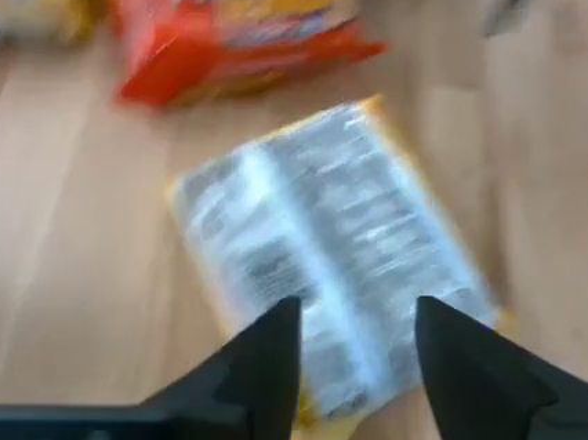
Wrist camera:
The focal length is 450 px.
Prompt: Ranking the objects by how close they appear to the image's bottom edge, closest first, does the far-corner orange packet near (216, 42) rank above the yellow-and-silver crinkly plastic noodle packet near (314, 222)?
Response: no

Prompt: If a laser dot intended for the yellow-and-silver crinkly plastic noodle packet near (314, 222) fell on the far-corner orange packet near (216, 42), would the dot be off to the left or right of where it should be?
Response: left

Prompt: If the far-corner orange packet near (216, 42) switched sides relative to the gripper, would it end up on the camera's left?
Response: no

